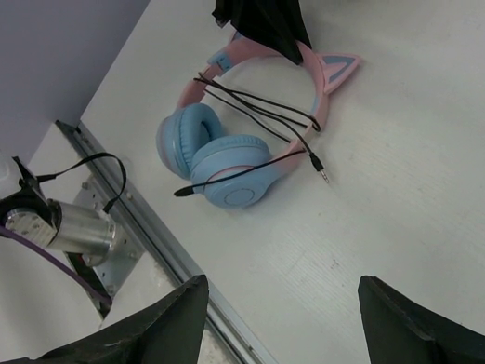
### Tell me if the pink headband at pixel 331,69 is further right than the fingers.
yes

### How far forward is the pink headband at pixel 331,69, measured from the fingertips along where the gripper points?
0.295 metres

